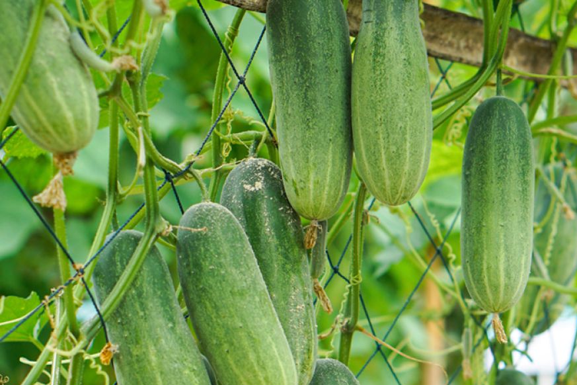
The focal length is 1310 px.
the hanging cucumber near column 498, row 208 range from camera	88.7 centimeters.
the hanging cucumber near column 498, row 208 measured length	16.5 centimeters.
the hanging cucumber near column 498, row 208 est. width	4.8 centimeters.
